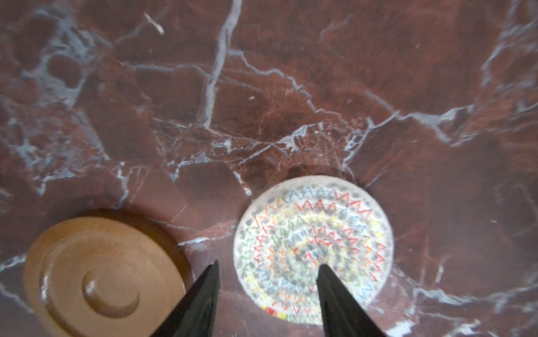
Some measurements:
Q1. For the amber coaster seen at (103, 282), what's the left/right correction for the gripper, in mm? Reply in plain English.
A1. Lining my fingers up with the amber coaster seen at (103, 282) takes a sideways move of 113 millimetres to the left.

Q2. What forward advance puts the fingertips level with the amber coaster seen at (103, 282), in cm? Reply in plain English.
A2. The forward distance from the fingertips along the tool axis to the amber coaster seen at (103, 282) is 2.4 centimetres.

